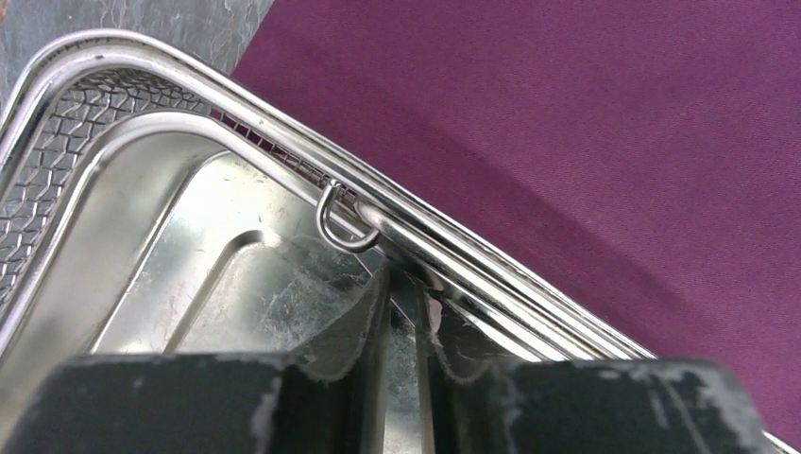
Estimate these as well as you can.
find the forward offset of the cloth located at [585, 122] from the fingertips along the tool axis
4.5 centimeters
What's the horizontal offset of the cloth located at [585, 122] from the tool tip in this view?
right: 6.8 centimeters
